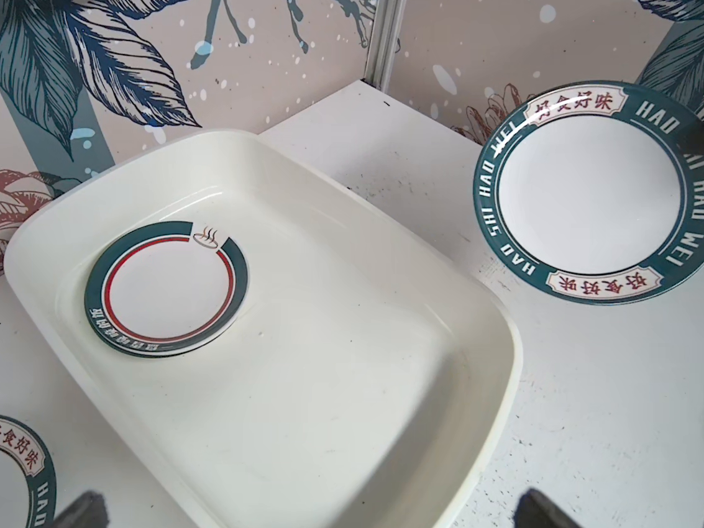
10 inches wide hole, the teal-rimmed plate seen at (603, 209) pass or not
A: Yes
B: No
Answer: A
